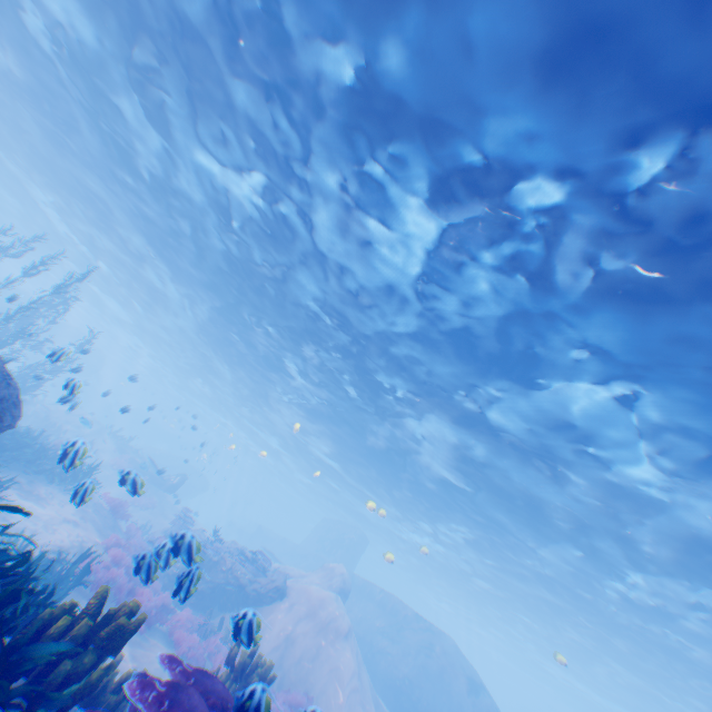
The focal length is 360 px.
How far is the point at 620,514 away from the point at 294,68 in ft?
65.4

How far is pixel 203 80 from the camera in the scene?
11.4 m

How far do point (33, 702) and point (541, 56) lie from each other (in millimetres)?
11977

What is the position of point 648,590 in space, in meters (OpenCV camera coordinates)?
(14.74, 11.82, 17.97)

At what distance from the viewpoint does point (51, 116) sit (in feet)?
59.9

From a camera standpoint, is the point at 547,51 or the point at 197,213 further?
the point at 197,213

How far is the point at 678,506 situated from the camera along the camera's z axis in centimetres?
1279

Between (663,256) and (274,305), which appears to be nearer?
(663,256)

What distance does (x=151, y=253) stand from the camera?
76.4 ft

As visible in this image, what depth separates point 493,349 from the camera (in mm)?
12492

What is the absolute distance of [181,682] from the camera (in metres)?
4.19

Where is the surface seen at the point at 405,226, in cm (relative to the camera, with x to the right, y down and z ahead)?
(153, -399, 1097)

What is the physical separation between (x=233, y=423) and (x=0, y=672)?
4674 cm

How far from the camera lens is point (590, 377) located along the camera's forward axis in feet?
36.3

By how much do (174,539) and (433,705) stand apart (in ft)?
73.2

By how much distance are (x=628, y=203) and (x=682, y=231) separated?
3.96ft

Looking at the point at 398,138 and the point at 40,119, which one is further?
the point at 40,119

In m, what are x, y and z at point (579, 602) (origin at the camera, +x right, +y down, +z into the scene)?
(15.11, 16.69, 24.11)

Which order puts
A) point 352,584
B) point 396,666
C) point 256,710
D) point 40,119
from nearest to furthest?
point 256,710, point 40,119, point 396,666, point 352,584

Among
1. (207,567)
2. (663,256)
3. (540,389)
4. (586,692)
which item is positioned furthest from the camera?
(586,692)

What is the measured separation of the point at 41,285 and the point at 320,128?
222 ft

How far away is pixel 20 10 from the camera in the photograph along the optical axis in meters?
13.9

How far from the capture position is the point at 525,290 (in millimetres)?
10219
